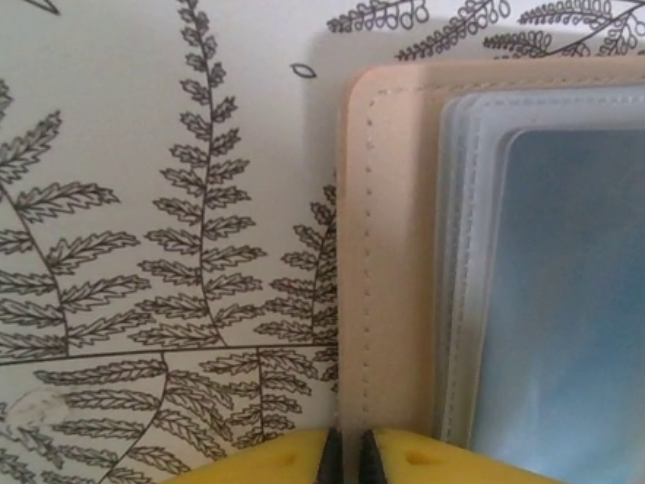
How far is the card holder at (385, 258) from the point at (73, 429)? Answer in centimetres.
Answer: about 4.9 cm
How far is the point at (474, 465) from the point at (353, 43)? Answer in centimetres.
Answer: about 5.8 cm
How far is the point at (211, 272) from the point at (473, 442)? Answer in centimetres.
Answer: about 4.8 cm
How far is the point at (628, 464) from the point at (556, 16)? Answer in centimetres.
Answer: about 7.8 cm
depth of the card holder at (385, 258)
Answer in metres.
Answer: about 0.080 m
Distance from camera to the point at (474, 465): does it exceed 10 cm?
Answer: no
